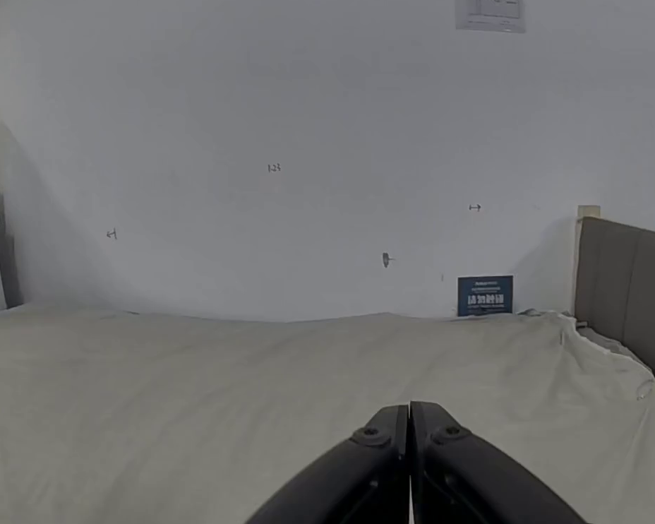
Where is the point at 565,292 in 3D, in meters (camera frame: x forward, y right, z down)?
(1.125, 0.756, 0.108)

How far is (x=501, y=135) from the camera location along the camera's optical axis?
107.0cm

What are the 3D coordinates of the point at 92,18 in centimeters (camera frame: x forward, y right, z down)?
(121.5, -96.9, -88.8)

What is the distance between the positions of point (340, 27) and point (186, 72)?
20.64 inches

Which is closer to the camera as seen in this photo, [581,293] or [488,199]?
[581,293]

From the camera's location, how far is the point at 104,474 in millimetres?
523

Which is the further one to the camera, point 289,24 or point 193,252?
point 193,252

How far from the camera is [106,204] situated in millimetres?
1336

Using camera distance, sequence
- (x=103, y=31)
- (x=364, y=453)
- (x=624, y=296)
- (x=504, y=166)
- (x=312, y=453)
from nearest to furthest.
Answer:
1. (x=364, y=453)
2. (x=312, y=453)
3. (x=624, y=296)
4. (x=504, y=166)
5. (x=103, y=31)

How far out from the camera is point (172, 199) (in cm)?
128.4

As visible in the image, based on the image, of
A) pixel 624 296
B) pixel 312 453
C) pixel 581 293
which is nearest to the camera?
pixel 312 453

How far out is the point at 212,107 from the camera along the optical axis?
3.944 feet

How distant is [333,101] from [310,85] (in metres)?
0.090

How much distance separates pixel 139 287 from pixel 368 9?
1.201 meters

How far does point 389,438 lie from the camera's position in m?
0.088

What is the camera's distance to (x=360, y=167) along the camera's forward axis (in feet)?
3.812

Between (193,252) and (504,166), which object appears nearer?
(504,166)

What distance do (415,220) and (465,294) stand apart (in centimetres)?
27.8

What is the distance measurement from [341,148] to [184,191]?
537 millimetres

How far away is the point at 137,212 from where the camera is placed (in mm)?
1317

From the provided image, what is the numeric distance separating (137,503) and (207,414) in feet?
0.795

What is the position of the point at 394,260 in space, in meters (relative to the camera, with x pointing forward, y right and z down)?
(1.198, 0.202, -0.003)

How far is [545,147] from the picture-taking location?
41.37 inches
